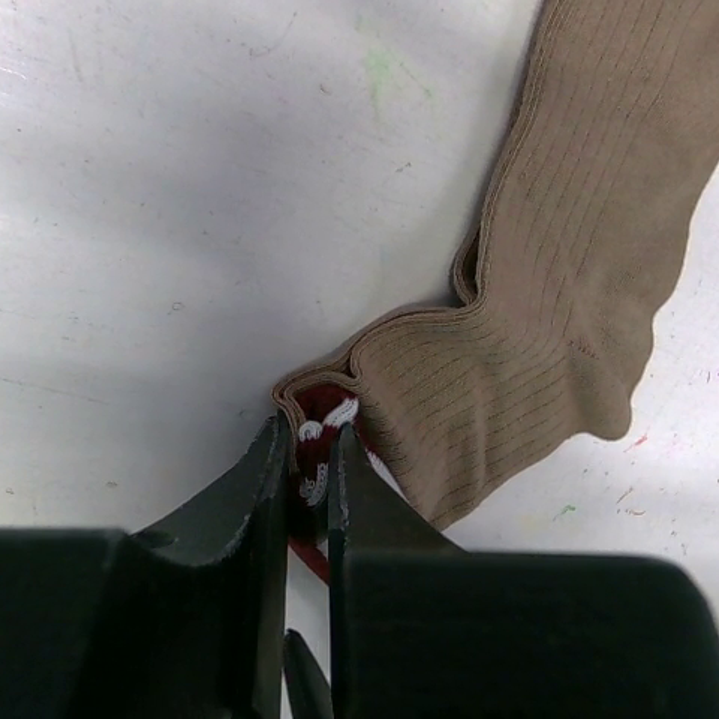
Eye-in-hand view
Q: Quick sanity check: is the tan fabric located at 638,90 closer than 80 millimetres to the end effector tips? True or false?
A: False.
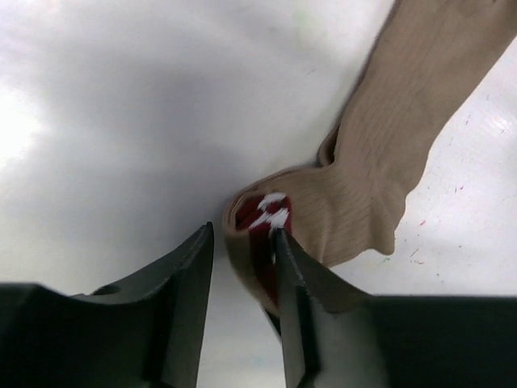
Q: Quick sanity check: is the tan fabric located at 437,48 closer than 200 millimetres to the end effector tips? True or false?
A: True.
